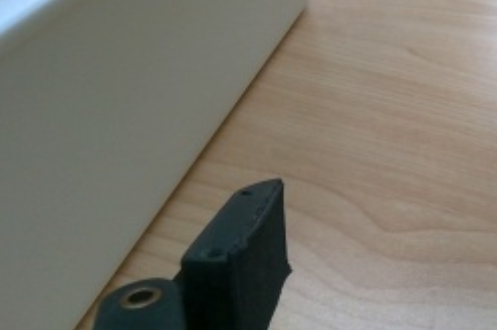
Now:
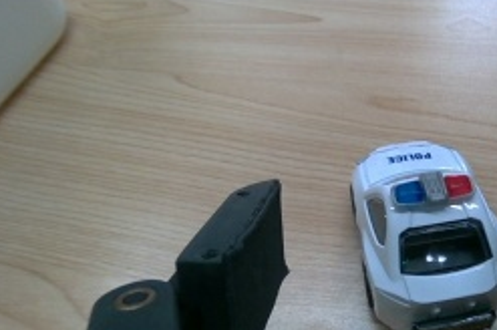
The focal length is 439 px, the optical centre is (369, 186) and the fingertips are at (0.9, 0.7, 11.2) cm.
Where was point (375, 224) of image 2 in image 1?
out of view
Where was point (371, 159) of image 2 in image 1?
out of view
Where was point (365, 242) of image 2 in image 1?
out of view
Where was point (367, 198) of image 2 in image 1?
out of view
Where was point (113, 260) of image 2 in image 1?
[394, 187]
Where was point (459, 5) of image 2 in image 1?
out of view
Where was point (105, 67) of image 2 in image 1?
[344, 36]
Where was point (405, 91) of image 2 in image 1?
out of view
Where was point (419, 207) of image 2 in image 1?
out of view
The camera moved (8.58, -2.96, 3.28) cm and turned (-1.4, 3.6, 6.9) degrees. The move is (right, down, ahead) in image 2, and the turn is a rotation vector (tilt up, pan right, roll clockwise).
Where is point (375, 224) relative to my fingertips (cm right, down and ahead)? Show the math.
In image 1: out of view, so can't triangulate
Depth ~ 12.3 cm
Right of the camera = (x - centre x) * depth / focal length = (375 - 369) * 12.3 / 439 = 0.2 cm
Down from the camera = (y - centre y) * depth / focal length = (224 - 186) * 12.3 / 439 = 1.1 cm
Offset = (right, down, depth) - fingertips = (0.2, 1.1, 12.3) - (0.9, 0.7, 11.2) = (-0.7, 0.4, 1.1) cm
Would closing now pinch that exact spot? maybe
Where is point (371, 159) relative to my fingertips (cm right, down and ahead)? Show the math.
In image 1: out of view, so can't triangulate
Depth ~ 14.5 cm
Right of the camera = (x - centre x) * depth / focal length = (371 - 369) * 14.5 / 439 = 0.1 cm
Down from the camera = (y - centre y) * depth / focal length = (159 - 186) * 14.5 / 439 = -0.9 cm
Offset = (right, down, depth) - fingertips = (0.1, -0.9, 14.5) - (0.9, 0.7, 11.2) = (-0.8, -1.6, 3.3) cm
Would closing now pinch that exact spot? no
